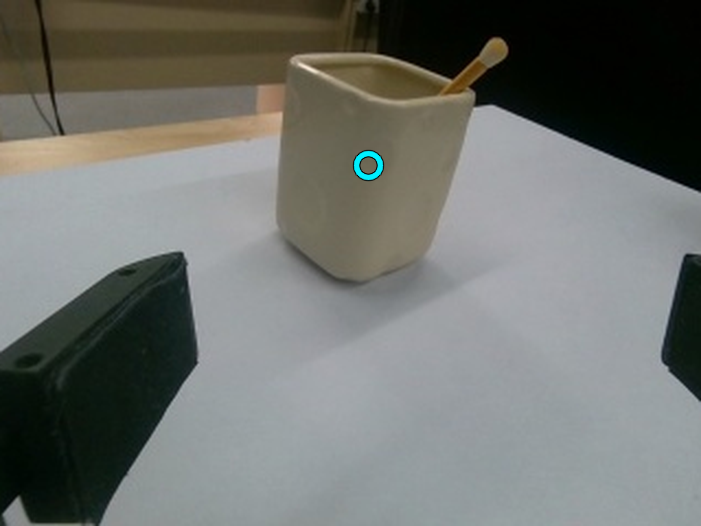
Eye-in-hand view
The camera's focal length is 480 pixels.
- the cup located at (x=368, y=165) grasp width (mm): 98
